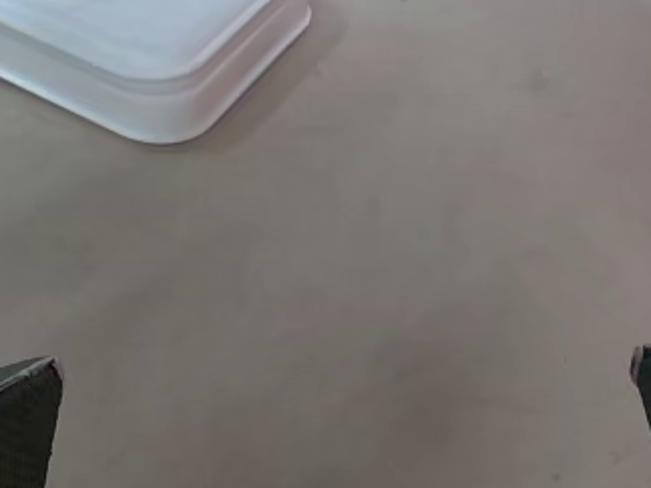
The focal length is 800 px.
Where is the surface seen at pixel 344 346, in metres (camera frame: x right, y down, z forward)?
(0.004, 0.021, 0.158)

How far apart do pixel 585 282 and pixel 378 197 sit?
50 millimetres

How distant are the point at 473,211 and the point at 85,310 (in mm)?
91

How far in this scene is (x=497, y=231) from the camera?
184 millimetres

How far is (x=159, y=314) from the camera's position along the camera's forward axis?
0.157m

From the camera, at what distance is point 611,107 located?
8.68 inches

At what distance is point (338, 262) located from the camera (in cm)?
17.3

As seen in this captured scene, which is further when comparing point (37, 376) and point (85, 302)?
point (85, 302)

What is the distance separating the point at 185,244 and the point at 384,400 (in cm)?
5.5

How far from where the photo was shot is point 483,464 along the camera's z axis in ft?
0.467

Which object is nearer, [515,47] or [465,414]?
[465,414]

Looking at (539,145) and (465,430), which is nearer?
(465,430)

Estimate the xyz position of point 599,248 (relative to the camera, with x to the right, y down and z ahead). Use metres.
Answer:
(0.062, 0.001, 0.184)

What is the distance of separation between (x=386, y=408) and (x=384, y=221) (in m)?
0.049

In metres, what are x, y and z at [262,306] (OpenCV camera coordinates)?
(-0.013, 0.013, 0.162)

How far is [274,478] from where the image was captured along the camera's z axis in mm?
137

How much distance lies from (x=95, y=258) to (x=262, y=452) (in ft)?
0.185

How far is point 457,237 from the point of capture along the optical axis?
0.596 feet

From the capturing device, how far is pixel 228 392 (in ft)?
0.484

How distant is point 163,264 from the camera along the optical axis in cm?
16.7

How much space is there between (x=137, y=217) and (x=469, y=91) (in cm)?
9.8

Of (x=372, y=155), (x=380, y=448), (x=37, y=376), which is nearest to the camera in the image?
(x=37, y=376)

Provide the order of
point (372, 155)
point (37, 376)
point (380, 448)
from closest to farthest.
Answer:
point (37, 376), point (380, 448), point (372, 155)
